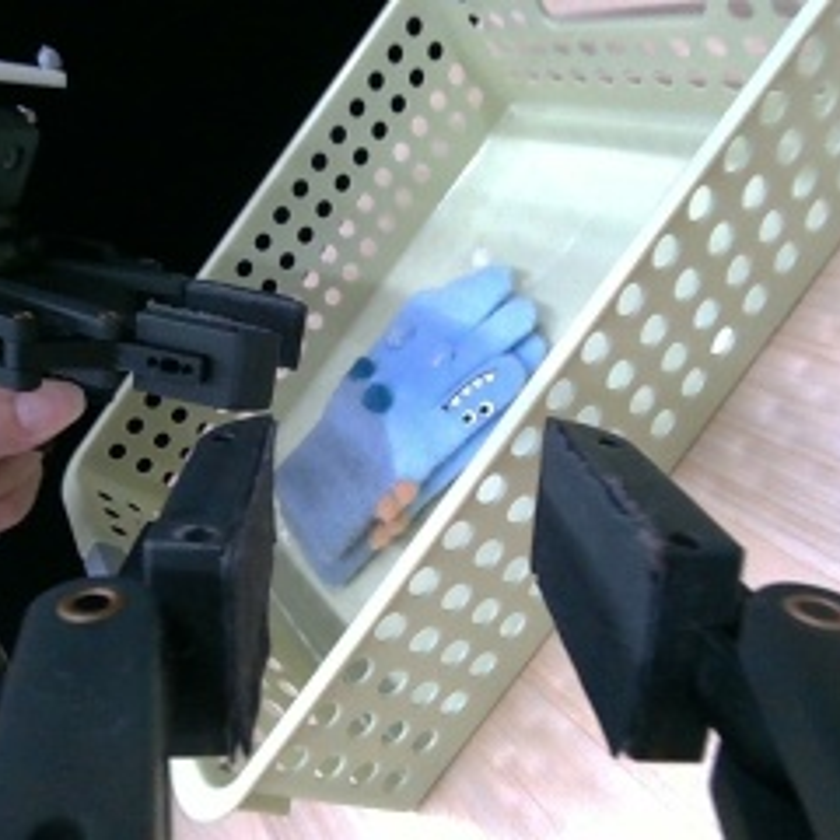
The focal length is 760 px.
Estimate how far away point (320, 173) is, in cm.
35.0
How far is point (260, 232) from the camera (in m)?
0.347
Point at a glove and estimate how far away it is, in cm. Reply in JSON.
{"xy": [428, 390], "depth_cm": 29.9}
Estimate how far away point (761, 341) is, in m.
0.233
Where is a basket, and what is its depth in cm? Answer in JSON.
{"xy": [656, 148], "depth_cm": 30.3}
